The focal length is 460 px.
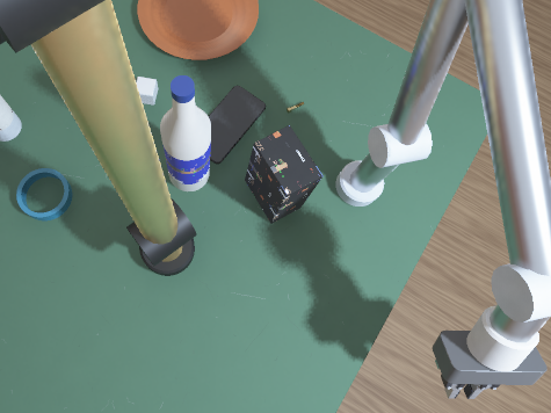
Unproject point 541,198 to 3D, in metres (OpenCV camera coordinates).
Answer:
(0.257, -0.007, 0.498)

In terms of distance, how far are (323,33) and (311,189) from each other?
403 mm

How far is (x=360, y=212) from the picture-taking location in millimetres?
878

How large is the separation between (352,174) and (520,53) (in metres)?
0.395

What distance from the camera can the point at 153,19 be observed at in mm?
922

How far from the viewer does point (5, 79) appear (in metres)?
0.849

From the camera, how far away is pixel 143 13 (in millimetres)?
916

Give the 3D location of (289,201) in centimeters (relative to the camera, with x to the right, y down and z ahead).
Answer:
(2.0, -0.8, 74.0)

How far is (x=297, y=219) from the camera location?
856mm

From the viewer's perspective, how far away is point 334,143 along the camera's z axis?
0.912m

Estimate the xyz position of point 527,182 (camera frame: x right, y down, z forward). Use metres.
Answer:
(0.244, -0.023, 0.496)

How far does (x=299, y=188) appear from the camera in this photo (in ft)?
2.280

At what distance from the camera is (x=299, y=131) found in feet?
2.980

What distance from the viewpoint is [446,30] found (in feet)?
1.763
